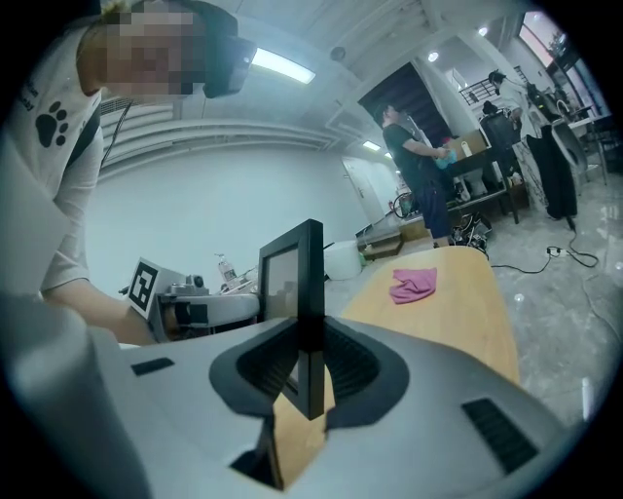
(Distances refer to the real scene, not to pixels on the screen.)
The distance of the spot at pixel (366, 242) from the spot at pixel (376, 212) is about 1.82 m.
The spot at pixel (370, 240) has a depth from the camera of 2.58 m.
From the viewpoint of this photo, the spot at pixel (387, 192) is 4.98 m away.
The Euclidean distance from the spot at pixel (362, 178) to the spot at pixel (376, 149) measures 1.38 m.
The depth of the spot at pixel (279, 153) is 2.33 m.
Comparing the spot at pixel (366, 242) with the spot at pixel (376, 212), the object at greater depth is the spot at pixel (376, 212).
